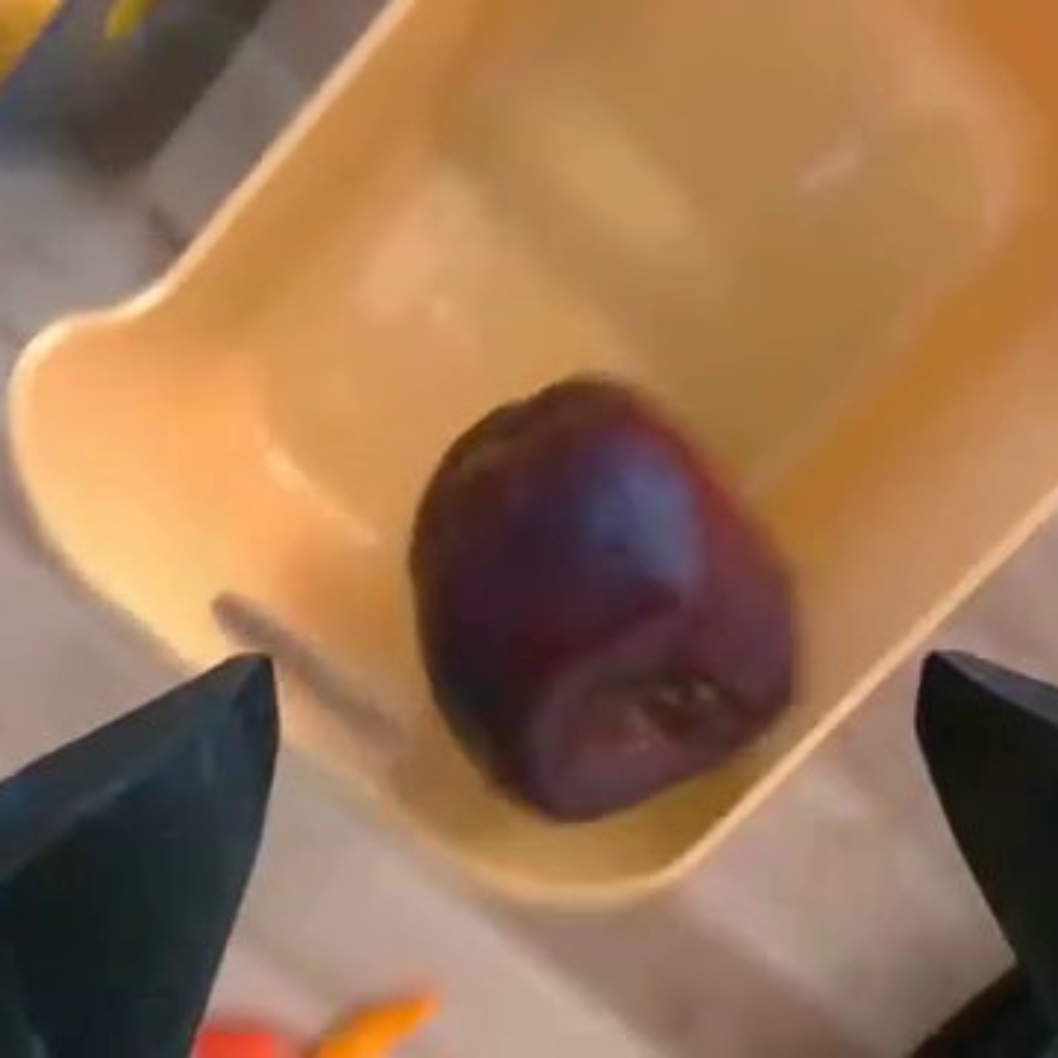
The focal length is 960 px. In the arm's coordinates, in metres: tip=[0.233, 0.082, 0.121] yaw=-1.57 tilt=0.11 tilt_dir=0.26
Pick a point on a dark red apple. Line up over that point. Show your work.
Dark red apple: pixel (603, 592)
Going straight down, the gripper lands at: (606, 607)
Offset right in the picture ≈ -0.001 m
Offset up in the picture ≈ 0.002 m
Picture right, in the arm's axes = (cos(yaw), sin(yaw)) = (cos(-1.57), sin(-1.57)) = (0.001, -1.000)
Picture up, in the arm's axes = (-sin(yaw), cos(yaw)) = (1.000, 0.001)
Move = offset right × picture right + offset up × picture up = -0.001 × (0.001, -1.000) + 0.002 × (1.000, 0.001) = (0.002, 0.001) m
Target = tip + move = (0.233, 0.082) + (0.002, 0.001) = (0.235, 0.083) m
Length of the move = √(0.002² + 0.001²) = 0.002 m
Already lined up (within 0.02 m)? 0.002 < 0.02, so yes
